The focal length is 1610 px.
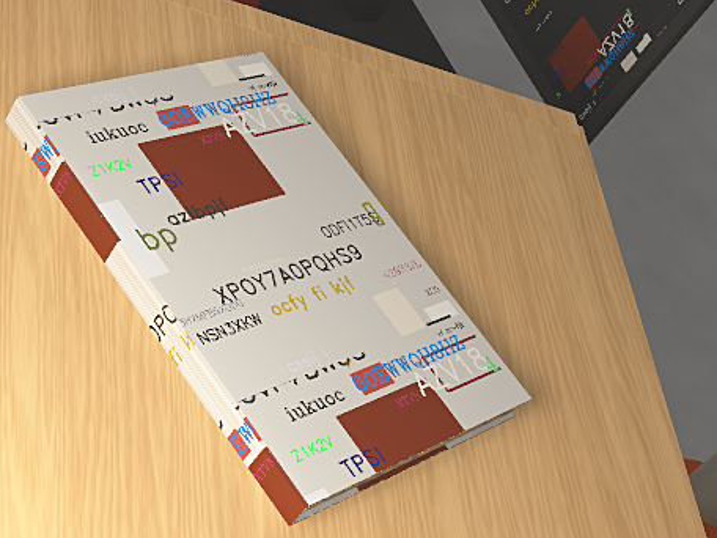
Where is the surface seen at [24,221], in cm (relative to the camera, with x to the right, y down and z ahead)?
(-11.8, -1.7, 56.7)

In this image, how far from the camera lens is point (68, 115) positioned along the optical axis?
0.593 metres

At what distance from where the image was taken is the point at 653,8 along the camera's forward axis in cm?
98.6

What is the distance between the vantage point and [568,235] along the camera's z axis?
727 millimetres

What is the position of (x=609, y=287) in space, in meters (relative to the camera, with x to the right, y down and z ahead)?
(0.111, 0.008, 0.718)

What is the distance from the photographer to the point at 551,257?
710 millimetres

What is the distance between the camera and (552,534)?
1.970 feet

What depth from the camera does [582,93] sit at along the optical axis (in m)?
1.034

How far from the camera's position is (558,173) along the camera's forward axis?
755 mm

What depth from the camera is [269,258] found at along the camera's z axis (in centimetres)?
59.8

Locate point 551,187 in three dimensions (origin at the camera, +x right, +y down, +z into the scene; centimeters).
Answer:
(8.9, -3.7, 74.4)

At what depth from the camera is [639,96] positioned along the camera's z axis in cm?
138.7
